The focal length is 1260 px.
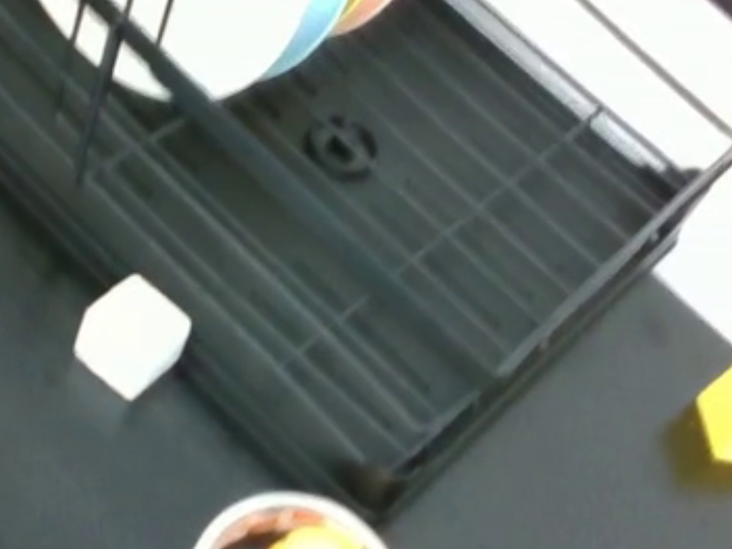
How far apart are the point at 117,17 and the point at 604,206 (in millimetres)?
314

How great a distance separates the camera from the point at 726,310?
73.5 centimetres

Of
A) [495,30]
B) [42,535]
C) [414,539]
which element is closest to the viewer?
[42,535]

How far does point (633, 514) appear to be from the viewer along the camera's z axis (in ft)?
1.984

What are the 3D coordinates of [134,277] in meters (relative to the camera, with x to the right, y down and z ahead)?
(-0.100, 0.001, 0.541)

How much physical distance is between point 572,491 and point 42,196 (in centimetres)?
28.2

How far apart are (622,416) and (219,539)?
0.238 meters

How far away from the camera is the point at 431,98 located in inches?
27.93

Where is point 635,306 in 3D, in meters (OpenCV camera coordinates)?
(0.143, 0.018, 0.688)

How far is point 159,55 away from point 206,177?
0.393 ft

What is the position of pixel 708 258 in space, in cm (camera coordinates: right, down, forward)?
(19.1, -0.8, 72.9)

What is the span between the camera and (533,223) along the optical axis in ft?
2.237

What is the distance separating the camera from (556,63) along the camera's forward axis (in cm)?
75.0

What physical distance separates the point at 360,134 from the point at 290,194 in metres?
0.208

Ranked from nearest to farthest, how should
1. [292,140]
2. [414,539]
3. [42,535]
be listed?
[42,535] < [414,539] < [292,140]

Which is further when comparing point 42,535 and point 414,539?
point 414,539

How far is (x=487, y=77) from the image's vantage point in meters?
0.738

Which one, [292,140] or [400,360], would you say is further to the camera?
[292,140]

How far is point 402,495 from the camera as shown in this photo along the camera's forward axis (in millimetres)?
537

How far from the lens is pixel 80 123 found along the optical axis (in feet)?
1.952

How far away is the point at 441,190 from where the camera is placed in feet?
2.204

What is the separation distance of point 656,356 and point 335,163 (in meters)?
0.196

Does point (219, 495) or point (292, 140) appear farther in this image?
point (292, 140)
